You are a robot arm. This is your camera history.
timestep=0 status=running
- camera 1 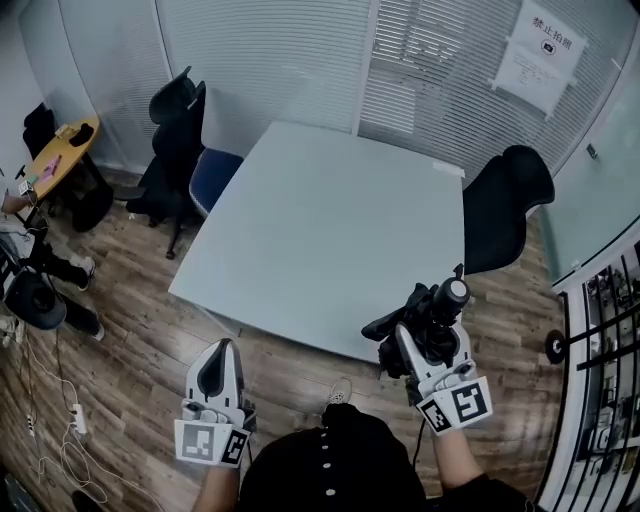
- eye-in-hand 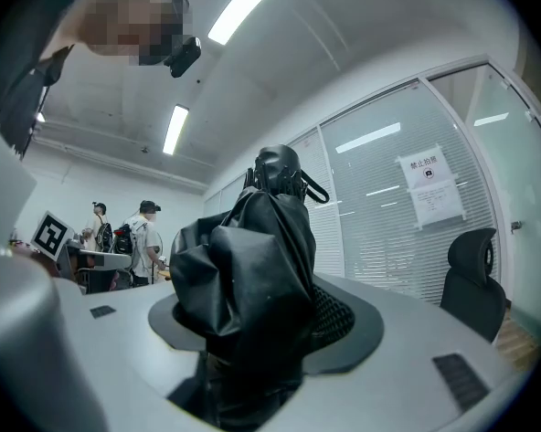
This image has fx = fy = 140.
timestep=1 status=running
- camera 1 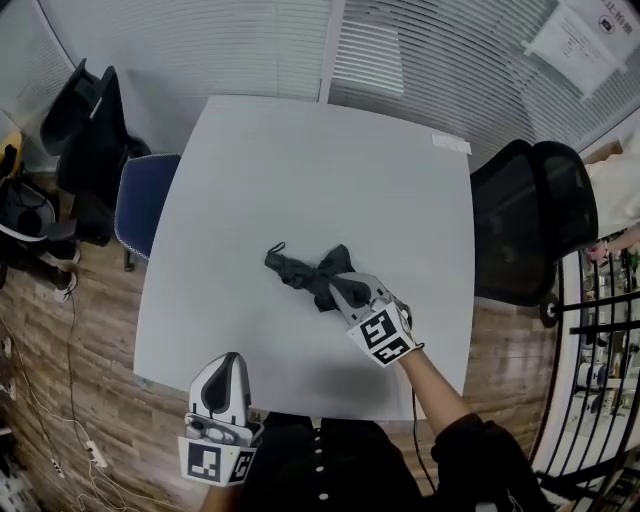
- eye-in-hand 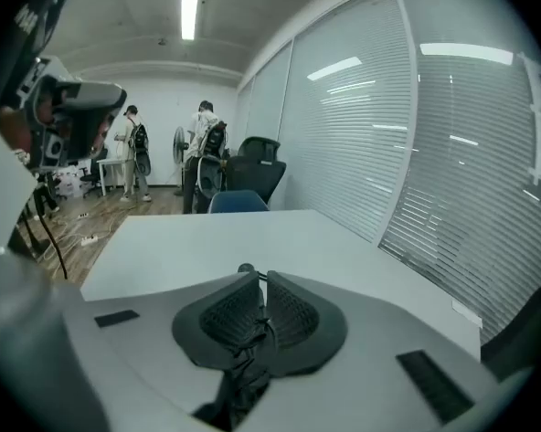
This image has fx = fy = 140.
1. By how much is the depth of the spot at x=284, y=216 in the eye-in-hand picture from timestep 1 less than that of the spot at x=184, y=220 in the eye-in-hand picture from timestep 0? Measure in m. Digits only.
2.55
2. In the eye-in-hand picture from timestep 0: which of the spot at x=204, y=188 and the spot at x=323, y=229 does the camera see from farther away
spot at x=204, y=188
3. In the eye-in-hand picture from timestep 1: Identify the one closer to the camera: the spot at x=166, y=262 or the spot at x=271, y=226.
spot at x=166, y=262
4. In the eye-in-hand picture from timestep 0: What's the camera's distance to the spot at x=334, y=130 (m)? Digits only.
1.11
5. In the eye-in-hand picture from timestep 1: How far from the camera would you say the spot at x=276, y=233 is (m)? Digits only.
0.57
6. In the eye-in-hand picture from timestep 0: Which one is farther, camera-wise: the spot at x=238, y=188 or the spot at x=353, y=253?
spot at x=238, y=188
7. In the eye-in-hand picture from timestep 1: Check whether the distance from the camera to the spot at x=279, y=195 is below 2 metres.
Yes.
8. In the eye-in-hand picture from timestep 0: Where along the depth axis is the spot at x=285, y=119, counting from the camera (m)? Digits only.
1.62
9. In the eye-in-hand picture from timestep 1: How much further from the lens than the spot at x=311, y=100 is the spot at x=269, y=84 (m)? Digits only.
0.49
